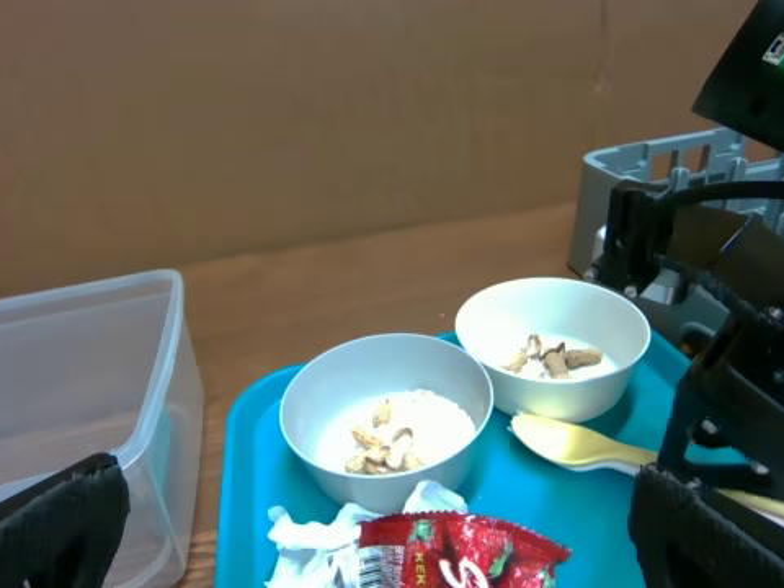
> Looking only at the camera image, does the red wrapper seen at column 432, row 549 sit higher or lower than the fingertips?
lower
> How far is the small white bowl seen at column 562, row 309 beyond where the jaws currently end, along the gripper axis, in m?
approx. 0.28 meters
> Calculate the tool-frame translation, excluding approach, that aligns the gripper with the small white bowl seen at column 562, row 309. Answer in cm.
14 centimeters right; 11 centimeters down
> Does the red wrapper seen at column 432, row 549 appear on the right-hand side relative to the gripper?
yes
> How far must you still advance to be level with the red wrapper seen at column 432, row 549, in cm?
approx. 6 centimeters
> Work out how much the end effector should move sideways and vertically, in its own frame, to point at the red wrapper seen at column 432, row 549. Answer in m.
0.02 meters right; 0.10 meters down
